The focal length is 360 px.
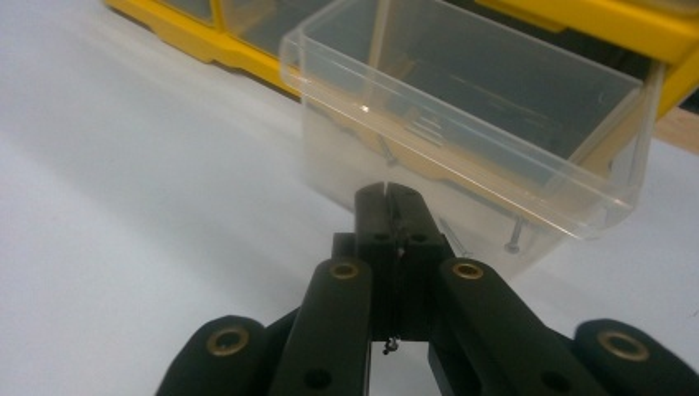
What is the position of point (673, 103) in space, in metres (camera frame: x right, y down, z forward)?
(0.122, -0.035, 0.133)

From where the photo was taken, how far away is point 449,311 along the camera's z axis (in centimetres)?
6.7

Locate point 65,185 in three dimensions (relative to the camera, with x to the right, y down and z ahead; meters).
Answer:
(-0.159, -0.007, 0.199)

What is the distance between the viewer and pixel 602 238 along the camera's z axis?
21.7cm

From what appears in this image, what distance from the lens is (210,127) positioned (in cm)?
23.6

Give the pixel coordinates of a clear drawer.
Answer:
(460, 131)

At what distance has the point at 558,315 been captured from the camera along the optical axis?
0.186 metres

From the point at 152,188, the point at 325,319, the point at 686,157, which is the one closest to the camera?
the point at 325,319

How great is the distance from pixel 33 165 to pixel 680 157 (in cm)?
43.4

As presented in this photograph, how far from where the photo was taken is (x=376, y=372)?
162mm

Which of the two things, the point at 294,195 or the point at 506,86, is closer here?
the point at 506,86

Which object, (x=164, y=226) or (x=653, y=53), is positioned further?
(x=164, y=226)

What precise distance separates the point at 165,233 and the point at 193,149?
2.38 inches

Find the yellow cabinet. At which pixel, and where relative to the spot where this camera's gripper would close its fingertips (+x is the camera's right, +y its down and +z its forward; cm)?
(577, 25), offset (7.9, -7.3, 2.4)

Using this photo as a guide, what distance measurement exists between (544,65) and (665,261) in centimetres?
15.5

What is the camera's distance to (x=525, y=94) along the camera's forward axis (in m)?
0.166

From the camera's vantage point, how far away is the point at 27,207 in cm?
19.0

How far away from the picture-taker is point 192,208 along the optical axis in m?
0.200

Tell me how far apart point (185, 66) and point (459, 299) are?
0.275 m
